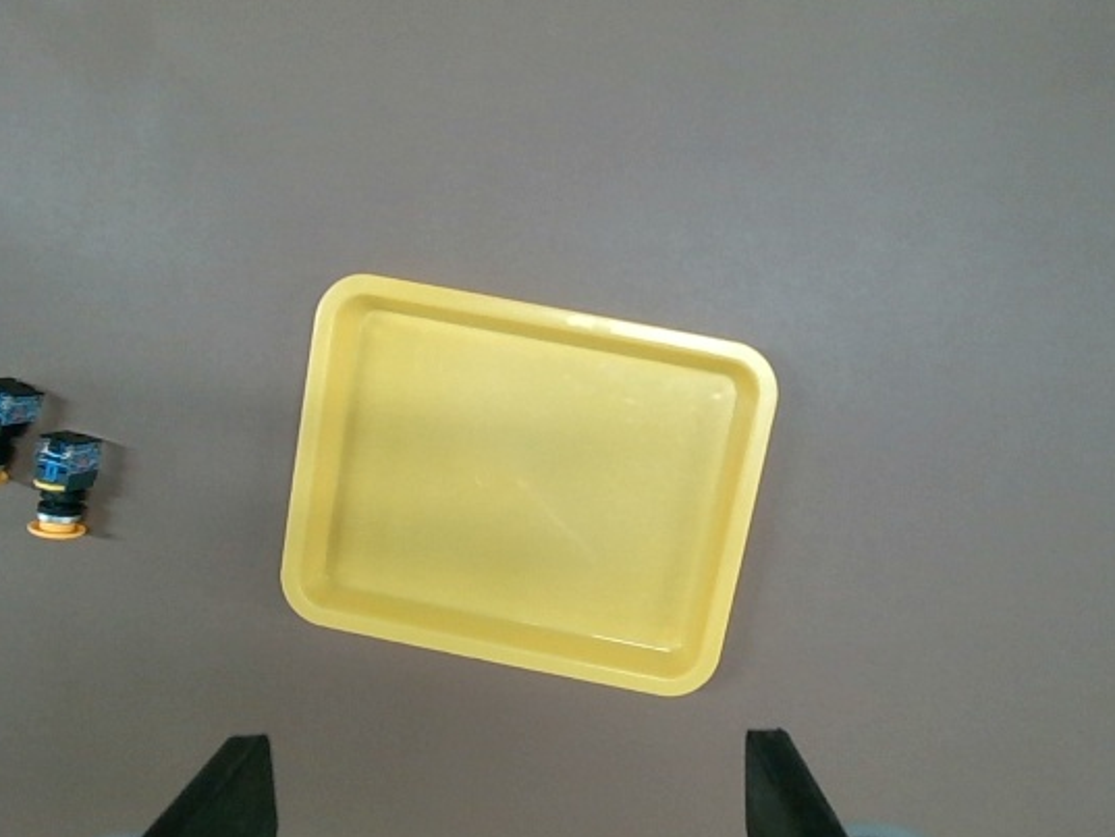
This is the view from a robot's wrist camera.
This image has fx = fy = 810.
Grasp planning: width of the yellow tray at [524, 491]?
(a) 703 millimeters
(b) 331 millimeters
b
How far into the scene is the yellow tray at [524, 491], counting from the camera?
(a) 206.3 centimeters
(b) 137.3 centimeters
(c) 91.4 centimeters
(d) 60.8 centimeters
d
